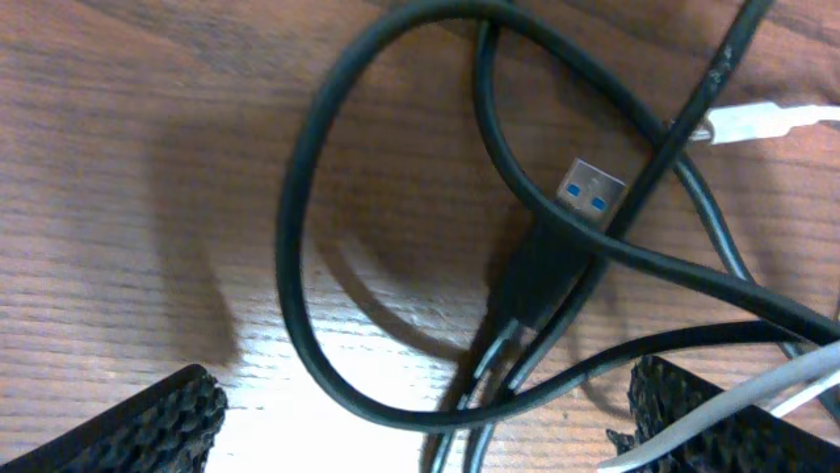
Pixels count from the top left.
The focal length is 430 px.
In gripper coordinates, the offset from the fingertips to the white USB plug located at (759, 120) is 8.7 centimetres to the right, 5.2 centimetres up and 4.0 centimetres forward.
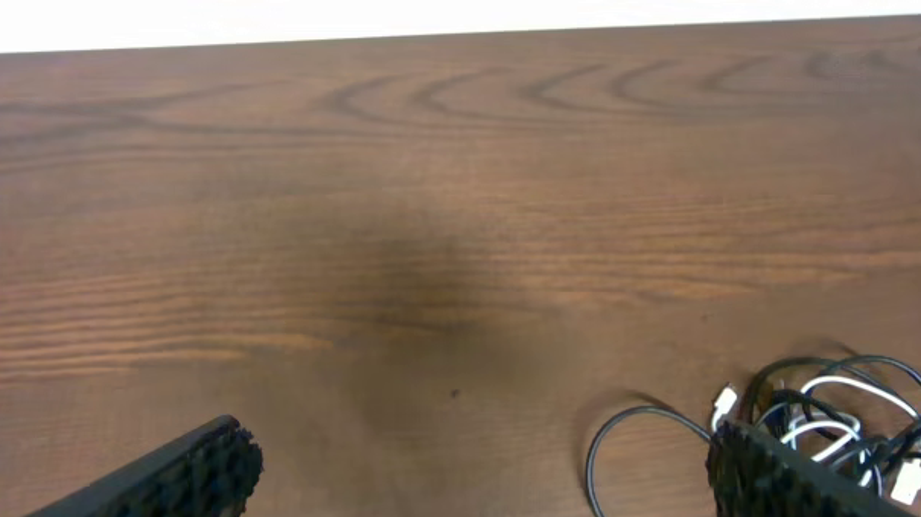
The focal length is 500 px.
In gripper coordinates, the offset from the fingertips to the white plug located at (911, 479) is 29.2 centimetres to the right, 20.1 centimetres down and 16.9 centimetres forward.
